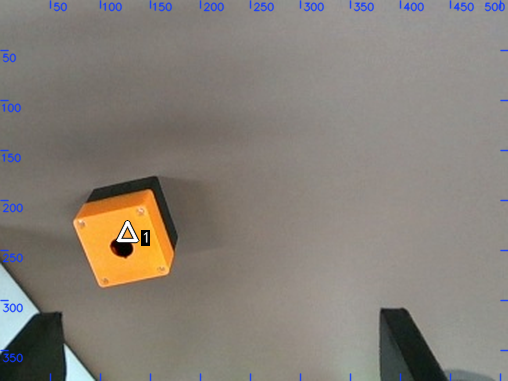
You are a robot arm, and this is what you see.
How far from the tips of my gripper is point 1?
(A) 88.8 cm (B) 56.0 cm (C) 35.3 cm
(C) 35.3 cm
